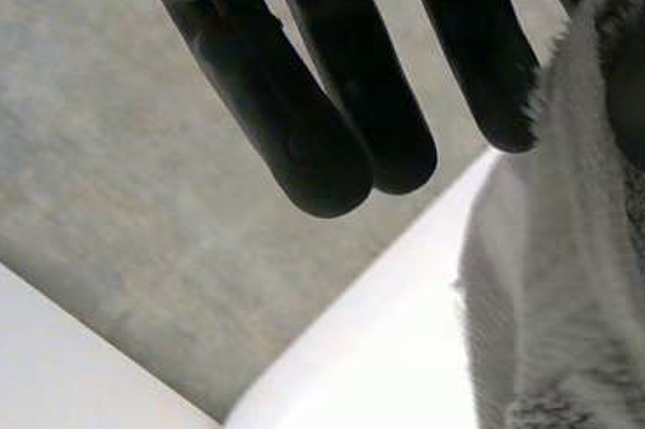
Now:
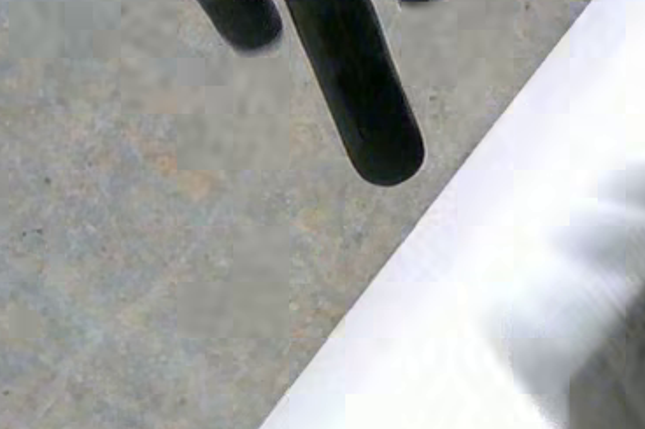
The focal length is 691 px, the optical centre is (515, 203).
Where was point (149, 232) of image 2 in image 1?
[253, 174]
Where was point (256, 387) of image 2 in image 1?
[311, 297]
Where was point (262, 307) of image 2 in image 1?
[323, 239]
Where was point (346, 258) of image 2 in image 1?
[388, 212]
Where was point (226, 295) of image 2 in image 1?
[300, 227]
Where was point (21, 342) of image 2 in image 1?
[155, 241]
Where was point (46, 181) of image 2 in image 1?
[187, 129]
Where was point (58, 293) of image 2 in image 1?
[184, 209]
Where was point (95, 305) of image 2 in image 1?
[208, 222]
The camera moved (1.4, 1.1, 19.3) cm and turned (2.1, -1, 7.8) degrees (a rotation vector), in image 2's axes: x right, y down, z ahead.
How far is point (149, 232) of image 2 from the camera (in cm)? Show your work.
In image 1: (253, 174)
Lens distortion: small
Without the rotation = (253, 174) rotated by (-2.1, 1, -7.8) degrees = (267, 234)
Disparity in x = 267 - 149 = 118 px
Pixels from centre = 267 - 515 = -248 px
Depth = (focal length * move right - pixels from centre * move ahead) / disparity = (691 * 1.4 - (-248) * 19.3) / 118 = (967.4 - (-4786.4)) / 118 = 5753.8 / 118 = 48.8 cm
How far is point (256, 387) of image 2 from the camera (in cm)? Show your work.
In image 1: (311, 297)
Lens distortion: small
Without the rotation = (311, 297) rotated by (-2.1, 1, -7.8) degrees = (339, 348)
Disparity in x = 339 - 256 = 83 px
Pixels from centre = 339 - 515 = -176 px
Depth = (focal length * move right - pixels from centre * move ahead) / disparity = (691 * 1.4 - (-176) * 19.3) / 83 = (967.4 - (-3396.8)) / 83 = 4364.2 / 83 = 52.6 cm
